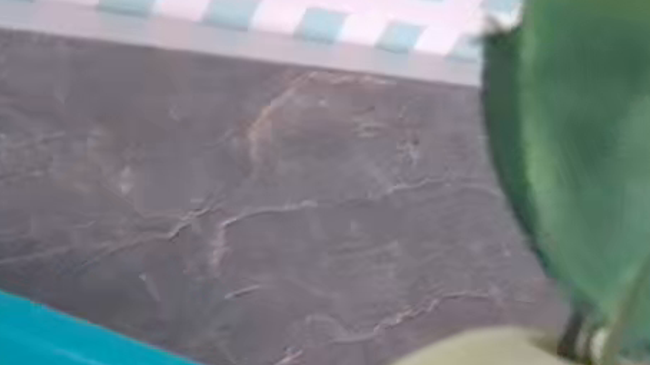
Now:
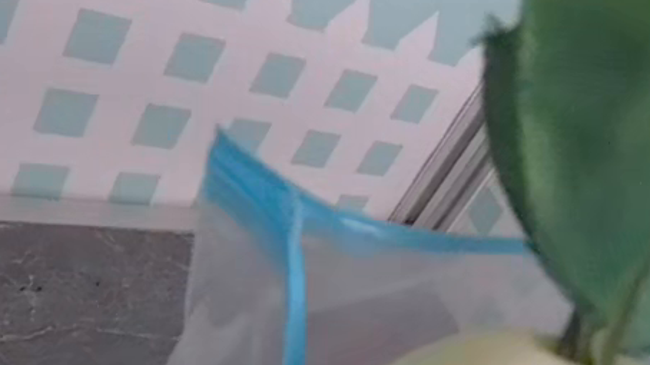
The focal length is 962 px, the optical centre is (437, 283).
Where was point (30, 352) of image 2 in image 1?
[415, 200]
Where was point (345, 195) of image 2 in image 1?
hidden
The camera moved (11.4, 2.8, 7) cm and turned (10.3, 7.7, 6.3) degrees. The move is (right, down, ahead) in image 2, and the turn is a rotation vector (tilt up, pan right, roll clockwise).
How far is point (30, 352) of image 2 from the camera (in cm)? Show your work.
Match in image 1: (415, 200)
Lens distortion: small
Without the rotation = (415, 200) rotated by (-10.3, -7.7, -6.3) degrees = (285, 384)
Shift in x = 285 - 30 = 255 px
Pixels from centre = 285 - 437 = -152 px
Depth = (focal length * move right - pixels from centre * move ahead) / shift = (962 * 11.4 - (-152) * 7) / 255 = (10966.8 - (-1064)) / 255 = 12030.8 / 255 = 47.2 cm
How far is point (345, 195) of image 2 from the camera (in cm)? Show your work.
Match in image 1: hidden, so can't triangulate
Depth: about 72.5 cm
